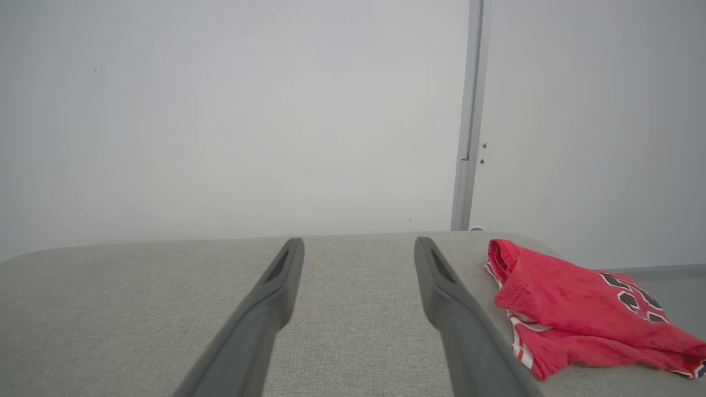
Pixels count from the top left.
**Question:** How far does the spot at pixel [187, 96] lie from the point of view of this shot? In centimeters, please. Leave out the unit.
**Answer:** 54.9

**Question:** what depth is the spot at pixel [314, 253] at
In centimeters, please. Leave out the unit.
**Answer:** 42.2

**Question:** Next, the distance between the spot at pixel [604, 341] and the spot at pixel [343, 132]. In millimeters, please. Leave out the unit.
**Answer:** 513

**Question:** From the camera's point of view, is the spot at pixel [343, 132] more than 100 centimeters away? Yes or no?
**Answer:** No.

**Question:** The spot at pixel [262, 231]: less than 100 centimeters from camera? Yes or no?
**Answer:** Yes.

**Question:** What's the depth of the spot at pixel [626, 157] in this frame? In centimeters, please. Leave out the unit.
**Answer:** 67.4

